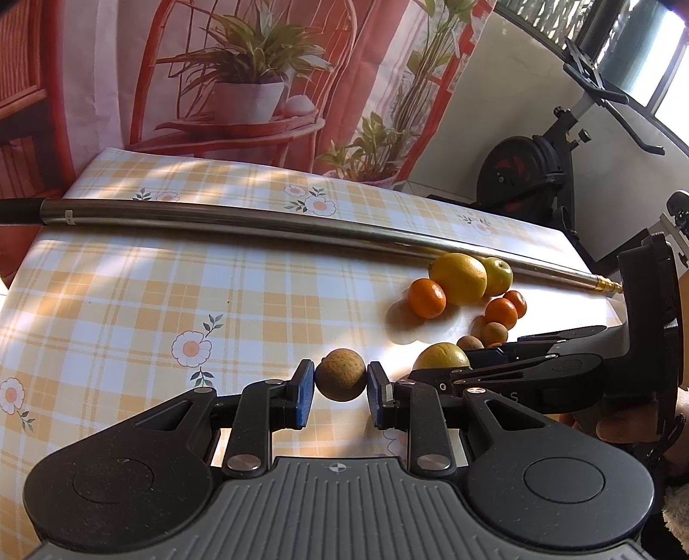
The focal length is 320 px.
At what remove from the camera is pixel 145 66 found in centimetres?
31.6

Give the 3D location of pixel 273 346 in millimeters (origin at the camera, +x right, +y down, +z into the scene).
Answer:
(-51, 43, 246)

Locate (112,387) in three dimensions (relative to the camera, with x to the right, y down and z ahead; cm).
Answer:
(-16.2, 6.9, 18.2)

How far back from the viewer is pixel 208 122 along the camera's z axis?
471 millimetres

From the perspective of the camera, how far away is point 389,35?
0.541m

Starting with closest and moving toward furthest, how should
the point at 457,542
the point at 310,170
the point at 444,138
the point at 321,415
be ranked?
the point at 457,542 < the point at 321,415 < the point at 310,170 < the point at 444,138

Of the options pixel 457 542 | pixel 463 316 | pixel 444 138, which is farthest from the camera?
pixel 444 138

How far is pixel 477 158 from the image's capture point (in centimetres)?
140.6

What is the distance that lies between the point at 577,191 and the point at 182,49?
149.6cm

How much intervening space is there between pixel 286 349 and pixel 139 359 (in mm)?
116

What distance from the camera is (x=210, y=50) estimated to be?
36.2 cm

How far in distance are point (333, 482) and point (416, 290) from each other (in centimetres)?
25.7

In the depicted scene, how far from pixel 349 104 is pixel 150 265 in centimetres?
61.3

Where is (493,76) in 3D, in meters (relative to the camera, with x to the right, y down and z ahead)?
(0.692, -0.962, 1.079)

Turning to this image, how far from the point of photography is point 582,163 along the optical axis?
1037 mm

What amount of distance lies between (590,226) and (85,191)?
1584 mm

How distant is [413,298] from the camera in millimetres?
299

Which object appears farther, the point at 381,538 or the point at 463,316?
the point at 463,316

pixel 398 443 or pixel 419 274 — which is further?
pixel 419 274

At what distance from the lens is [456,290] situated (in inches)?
12.09

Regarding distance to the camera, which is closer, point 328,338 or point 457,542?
point 457,542

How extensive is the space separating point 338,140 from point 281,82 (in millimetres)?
273

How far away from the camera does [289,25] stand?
1.317 ft
